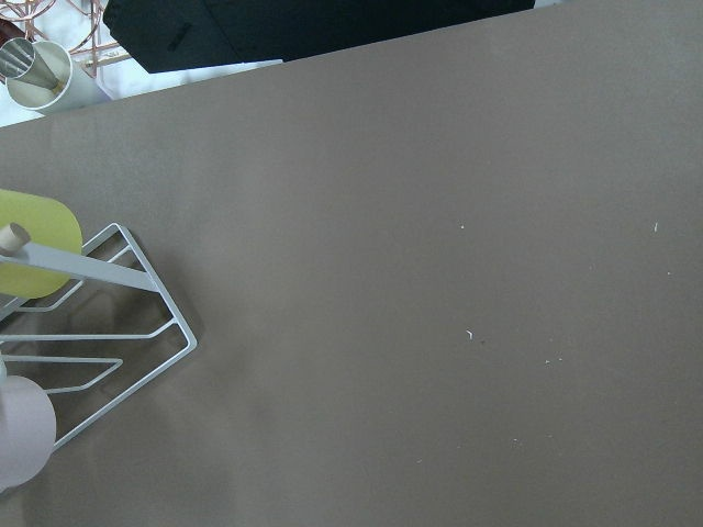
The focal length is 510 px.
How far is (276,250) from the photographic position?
43.7 centimetres

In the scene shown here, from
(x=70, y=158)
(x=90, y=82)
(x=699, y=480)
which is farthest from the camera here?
(x=90, y=82)

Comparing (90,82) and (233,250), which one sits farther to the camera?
(90,82)

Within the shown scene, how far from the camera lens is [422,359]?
406mm

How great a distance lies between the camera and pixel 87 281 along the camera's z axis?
0.454 meters

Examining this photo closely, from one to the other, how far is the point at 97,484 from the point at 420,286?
1.037 feet

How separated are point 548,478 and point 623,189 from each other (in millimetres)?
231

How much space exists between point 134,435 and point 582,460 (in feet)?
1.171

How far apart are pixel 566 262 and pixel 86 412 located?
41.8 centimetres

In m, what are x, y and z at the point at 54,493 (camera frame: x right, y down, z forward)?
(-0.252, 0.192, 0.430)

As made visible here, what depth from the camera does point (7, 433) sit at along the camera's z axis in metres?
0.317

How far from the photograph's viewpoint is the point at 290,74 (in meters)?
0.461

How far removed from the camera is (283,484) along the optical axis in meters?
0.405

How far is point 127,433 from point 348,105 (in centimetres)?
33.8

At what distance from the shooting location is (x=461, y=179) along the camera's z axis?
42.5 centimetres

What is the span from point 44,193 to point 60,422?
20.9 centimetres

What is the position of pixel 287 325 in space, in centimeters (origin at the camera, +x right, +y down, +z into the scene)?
(-5.4, 4.9, 42.5)

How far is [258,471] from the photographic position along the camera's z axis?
1.344 feet

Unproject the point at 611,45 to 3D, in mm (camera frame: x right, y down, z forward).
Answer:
(217, -185, 425)

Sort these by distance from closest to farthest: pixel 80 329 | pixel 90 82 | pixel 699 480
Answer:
pixel 699 480, pixel 80 329, pixel 90 82

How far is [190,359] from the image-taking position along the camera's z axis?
432mm

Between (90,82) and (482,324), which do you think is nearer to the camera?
(482,324)

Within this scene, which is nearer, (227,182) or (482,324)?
(482,324)
